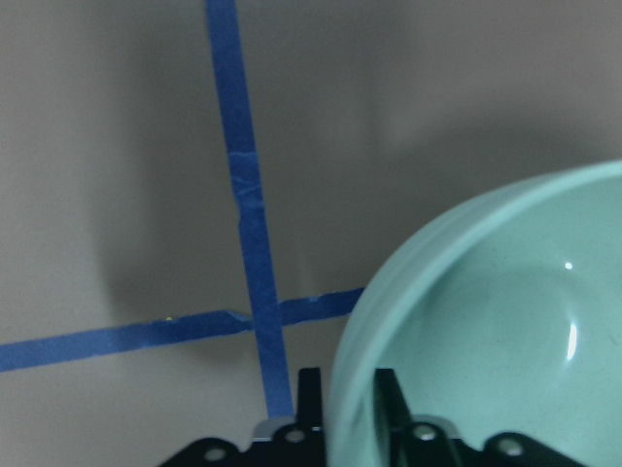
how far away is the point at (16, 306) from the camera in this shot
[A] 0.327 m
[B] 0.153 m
[B]

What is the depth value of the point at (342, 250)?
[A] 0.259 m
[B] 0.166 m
[B]

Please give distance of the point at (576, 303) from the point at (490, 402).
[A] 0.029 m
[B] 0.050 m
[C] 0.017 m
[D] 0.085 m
[B]

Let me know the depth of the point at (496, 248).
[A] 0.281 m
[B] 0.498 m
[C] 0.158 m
[C]

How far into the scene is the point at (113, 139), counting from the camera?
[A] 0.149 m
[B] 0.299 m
[A]

